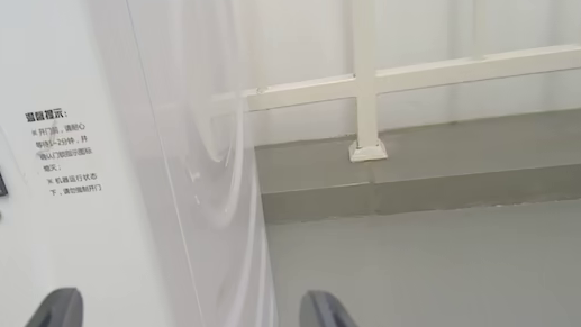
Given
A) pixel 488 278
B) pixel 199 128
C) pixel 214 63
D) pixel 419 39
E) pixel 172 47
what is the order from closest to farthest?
pixel 172 47, pixel 199 128, pixel 214 63, pixel 488 278, pixel 419 39

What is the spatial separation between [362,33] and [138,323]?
2.598ft

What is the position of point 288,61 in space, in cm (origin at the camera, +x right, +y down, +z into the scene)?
(-0.8, -18.3, 103.6)

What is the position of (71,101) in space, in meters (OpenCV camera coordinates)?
(-0.101, -0.029, 0.245)

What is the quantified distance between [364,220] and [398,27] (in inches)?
13.39

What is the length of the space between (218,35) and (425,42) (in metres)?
0.632

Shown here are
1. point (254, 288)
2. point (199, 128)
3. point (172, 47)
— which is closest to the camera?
point (172, 47)

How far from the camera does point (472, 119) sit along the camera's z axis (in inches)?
46.15

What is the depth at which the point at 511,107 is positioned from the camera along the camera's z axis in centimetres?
115.8

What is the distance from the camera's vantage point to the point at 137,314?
29.4 centimetres

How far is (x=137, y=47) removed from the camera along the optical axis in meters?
0.275

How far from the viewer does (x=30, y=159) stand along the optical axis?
0.839 ft

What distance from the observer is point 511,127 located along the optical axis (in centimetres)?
115.1

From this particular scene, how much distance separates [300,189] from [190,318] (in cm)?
72.8

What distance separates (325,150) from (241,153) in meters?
0.617

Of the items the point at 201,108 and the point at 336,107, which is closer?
the point at 201,108

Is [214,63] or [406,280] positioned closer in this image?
[214,63]

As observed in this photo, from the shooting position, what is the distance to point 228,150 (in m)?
0.491

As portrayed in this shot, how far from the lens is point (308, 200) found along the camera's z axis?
1.050 meters

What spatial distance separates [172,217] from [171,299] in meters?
0.046

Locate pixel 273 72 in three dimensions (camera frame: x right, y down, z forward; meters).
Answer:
(-0.034, -0.165, 1.046)

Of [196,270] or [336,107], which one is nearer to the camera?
[196,270]

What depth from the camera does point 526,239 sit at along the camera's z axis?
93.4cm
